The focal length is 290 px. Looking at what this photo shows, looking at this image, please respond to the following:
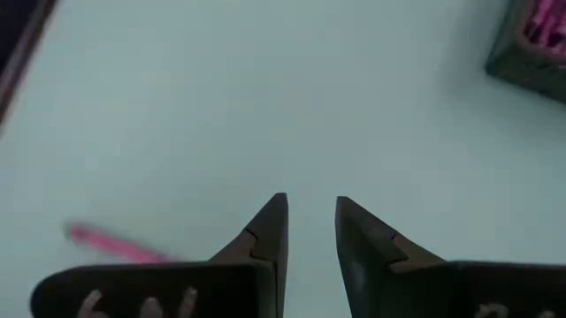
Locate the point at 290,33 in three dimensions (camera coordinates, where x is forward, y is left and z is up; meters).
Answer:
(0.220, -0.002, 0.098)

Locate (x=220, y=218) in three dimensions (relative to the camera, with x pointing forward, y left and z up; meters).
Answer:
(0.201, 0.047, -0.041)

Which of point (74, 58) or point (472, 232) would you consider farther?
point (74, 58)

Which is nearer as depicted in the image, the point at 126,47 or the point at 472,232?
the point at 472,232

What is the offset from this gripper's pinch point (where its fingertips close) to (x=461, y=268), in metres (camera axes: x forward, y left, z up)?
(-0.068, -0.014, 0.003)

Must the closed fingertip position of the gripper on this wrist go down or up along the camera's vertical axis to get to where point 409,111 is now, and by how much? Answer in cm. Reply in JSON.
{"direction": "up", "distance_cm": 5.4}

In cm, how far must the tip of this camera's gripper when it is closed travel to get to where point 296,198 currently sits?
9.2

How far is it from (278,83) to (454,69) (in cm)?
13.0

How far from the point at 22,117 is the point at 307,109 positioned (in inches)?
8.60

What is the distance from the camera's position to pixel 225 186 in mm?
205

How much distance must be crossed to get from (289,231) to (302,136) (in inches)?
2.67

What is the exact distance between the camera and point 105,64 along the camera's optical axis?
0.222 m

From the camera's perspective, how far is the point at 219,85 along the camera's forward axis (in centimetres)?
21.6

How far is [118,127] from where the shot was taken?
21.4 cm

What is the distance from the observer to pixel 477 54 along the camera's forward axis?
210 mm

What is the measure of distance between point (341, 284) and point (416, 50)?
177mm

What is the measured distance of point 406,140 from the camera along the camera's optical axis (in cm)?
20.3

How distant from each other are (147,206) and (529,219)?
26.3cm

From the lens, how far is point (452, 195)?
0.195 metres

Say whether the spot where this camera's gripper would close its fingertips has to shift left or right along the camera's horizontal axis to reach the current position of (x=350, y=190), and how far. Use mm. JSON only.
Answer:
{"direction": "right", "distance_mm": 33}

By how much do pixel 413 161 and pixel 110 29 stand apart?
254mm

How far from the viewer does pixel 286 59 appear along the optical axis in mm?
217

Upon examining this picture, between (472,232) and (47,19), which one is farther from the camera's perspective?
(47,19)

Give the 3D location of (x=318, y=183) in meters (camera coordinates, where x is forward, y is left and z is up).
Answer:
(0.202, -0.022, -0.016)

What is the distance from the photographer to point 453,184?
0.196m
